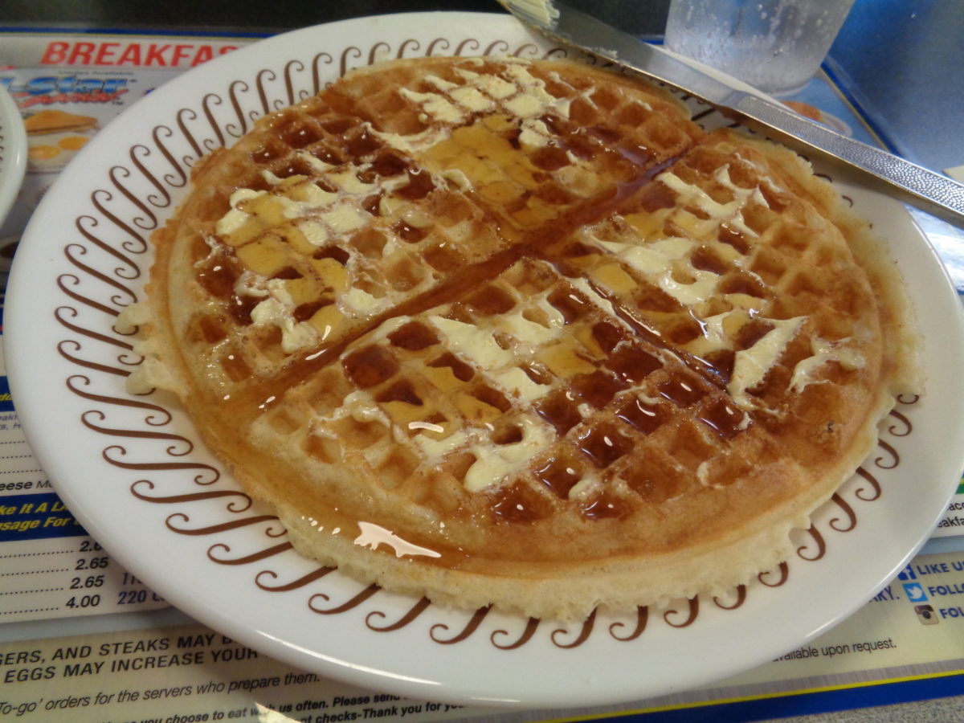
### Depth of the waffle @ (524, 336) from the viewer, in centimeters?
20.8 cm

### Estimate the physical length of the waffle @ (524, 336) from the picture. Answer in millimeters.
185 mm

